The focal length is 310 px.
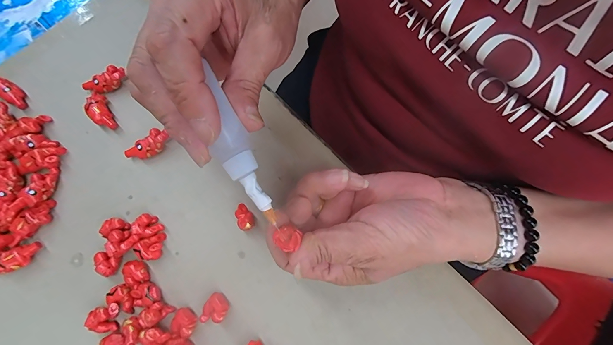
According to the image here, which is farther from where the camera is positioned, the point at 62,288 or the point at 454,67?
the point at 62,288

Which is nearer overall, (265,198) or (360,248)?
(265,198)

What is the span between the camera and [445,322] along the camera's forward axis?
0.780ft

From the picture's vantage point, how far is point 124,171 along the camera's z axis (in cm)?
26.3

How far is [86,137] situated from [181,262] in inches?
5.79

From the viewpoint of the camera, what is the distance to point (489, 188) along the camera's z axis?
21.9 centimetres

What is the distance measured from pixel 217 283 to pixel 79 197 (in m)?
0.141

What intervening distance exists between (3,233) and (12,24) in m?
0.216

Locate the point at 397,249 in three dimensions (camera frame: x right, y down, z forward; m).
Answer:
(0.054, 0.046, 0.184)

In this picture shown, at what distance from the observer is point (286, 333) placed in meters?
0.233

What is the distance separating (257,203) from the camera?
0.163m

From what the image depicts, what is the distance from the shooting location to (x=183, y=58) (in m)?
0.129

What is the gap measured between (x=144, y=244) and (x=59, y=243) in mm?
77

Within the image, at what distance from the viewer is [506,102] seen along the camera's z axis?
0.183 m

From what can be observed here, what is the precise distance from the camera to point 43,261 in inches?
9.69

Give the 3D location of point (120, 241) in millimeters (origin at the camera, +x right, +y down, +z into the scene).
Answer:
(-144, 53, 233)

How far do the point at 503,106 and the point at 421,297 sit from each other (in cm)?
15.0

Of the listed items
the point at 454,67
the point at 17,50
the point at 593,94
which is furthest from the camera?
the point at 17,50

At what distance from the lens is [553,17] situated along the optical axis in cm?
15.6

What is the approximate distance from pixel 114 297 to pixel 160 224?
61 millimetres

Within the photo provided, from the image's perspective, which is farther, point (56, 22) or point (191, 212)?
point (56, 22)

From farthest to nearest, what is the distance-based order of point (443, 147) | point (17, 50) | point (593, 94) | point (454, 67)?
point (17, 50) → point (443, 147) → point (454, 67) → point (593, 94)

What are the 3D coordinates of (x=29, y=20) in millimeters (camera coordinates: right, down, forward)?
(-282, -155, 304)
